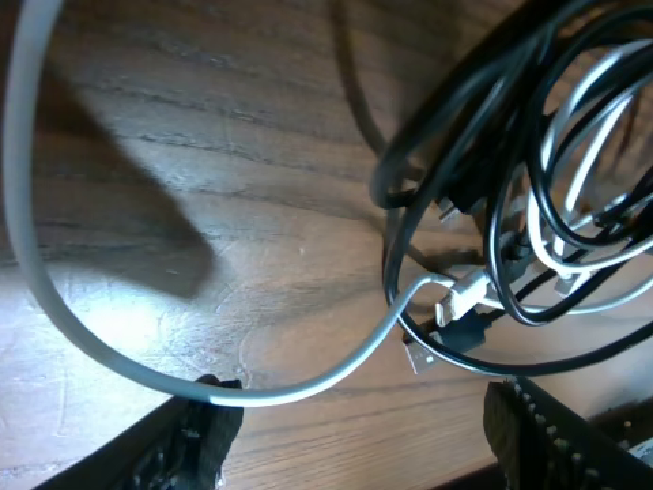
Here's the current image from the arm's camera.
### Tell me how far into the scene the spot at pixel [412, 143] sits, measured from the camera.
0.10 m

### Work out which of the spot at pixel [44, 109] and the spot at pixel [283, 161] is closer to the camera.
the spot at pixel [44, 109]

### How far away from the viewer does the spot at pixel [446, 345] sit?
0.15 m

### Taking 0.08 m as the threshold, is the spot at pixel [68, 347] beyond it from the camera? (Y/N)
Y

